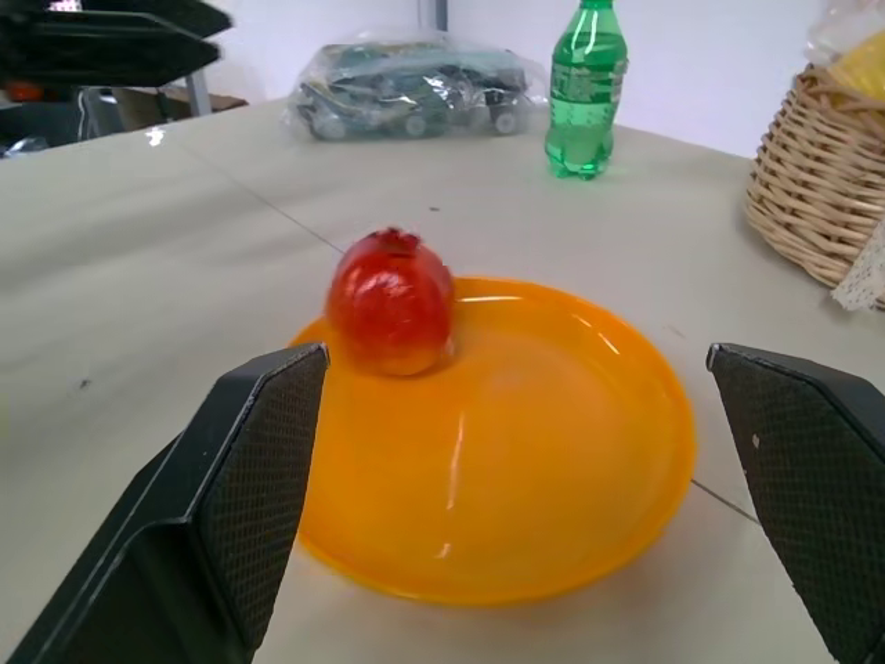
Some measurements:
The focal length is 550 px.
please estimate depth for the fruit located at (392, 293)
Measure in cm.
27.1
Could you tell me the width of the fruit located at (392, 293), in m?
0.066
